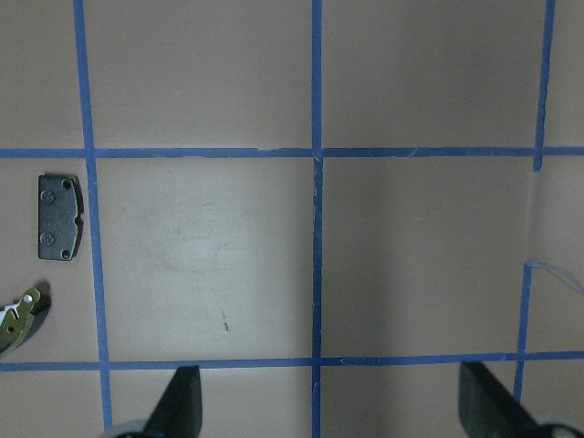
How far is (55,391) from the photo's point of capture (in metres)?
0.483

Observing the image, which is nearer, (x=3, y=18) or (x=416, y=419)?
(x=3, y=18)

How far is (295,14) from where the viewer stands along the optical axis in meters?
0.432

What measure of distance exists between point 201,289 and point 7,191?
22.9 cm

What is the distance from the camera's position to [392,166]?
1.503 feet

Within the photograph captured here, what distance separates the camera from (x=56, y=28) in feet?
1.396

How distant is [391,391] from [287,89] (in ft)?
1.193

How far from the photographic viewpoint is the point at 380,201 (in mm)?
463

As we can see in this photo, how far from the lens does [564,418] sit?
1.678ft

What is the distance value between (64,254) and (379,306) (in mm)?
349

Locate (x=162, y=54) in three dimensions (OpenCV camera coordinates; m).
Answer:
(-0.135, -0.170, 0.433)

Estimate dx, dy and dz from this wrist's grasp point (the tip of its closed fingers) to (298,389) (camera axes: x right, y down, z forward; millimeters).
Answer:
(-7, 139, 333)

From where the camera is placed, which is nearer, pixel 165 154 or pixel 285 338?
pixel 165 154

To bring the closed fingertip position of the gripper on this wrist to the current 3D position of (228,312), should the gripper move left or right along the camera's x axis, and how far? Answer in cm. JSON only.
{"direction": "left", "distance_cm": 8.6}

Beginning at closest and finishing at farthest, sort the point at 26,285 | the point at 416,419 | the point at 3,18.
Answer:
the point at 3,18, the point at 26,285, the point at 416,419

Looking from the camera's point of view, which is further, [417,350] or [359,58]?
[417,350]

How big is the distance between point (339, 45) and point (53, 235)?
1.184 ft

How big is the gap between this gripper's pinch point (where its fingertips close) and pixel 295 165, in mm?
317

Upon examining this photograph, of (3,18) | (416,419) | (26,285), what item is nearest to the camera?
(3,18)

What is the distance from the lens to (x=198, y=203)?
17.98 inches

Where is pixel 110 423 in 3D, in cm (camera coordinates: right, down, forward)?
(-21.4, 23.7, 49.2)

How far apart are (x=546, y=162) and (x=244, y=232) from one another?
340 millimetres

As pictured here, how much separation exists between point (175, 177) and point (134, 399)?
261mm

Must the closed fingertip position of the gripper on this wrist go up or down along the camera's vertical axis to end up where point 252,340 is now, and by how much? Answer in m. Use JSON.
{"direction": "down", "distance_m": 0.079}

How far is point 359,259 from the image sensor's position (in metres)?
0.472

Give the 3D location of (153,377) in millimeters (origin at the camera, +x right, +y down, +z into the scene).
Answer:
(-161, 179, 485)

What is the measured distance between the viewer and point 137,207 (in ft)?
1.493
